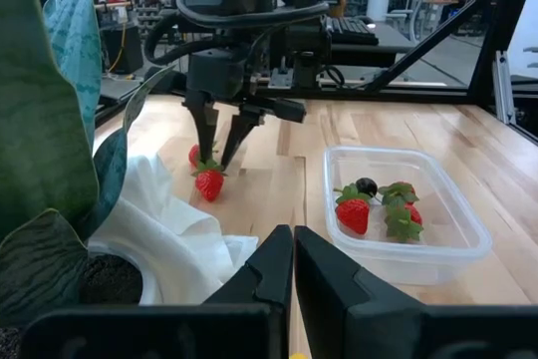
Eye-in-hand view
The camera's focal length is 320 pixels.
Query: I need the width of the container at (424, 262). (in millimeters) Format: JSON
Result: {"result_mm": 128}
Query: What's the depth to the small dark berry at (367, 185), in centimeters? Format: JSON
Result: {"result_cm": 38.3}
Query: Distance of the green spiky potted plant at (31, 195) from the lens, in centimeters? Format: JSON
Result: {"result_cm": 11.1}
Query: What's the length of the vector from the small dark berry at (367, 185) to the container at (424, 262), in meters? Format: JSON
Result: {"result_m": 0.135}
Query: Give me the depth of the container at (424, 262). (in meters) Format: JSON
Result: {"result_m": 0.263}
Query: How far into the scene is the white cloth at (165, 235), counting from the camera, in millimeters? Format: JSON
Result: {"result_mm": 191}
